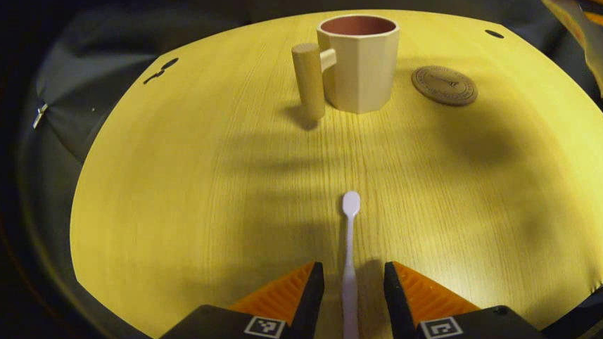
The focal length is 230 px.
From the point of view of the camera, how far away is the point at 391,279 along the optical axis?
110 mm

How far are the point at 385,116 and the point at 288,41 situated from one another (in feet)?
0.92

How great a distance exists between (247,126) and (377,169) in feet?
0.51

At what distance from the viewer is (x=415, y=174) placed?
0.18 meters

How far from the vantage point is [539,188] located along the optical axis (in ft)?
0.44

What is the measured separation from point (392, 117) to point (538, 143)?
0.20m

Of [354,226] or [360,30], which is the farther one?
[360,30]

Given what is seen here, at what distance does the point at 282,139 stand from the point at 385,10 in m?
0.50

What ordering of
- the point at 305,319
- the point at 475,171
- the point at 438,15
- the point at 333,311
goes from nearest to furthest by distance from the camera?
the point at 305,319, the point at 333,311, the point at 475,171, the point at 438,15

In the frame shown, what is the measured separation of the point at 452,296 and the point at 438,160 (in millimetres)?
146

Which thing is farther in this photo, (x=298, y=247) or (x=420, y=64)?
(x=420, y=64)

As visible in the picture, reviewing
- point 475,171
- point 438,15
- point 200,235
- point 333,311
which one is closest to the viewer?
point 333,311

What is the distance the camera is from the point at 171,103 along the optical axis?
0.33 m

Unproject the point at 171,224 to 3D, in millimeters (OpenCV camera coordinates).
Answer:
(-146, 65, 210)

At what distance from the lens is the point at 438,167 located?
0.585 feet

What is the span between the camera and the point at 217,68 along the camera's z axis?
14.14 inches

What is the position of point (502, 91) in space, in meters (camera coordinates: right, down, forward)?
(0.279, -0.131, 0.207)

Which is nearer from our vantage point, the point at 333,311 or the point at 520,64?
the point at 333,311

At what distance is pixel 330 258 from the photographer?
0.531 ft

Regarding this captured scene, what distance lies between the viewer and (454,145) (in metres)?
0.18

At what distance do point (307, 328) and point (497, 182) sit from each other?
0.694ft

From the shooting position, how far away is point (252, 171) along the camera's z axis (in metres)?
0.22

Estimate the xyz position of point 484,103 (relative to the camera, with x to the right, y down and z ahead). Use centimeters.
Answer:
(22.5, -9.7, 20.3)
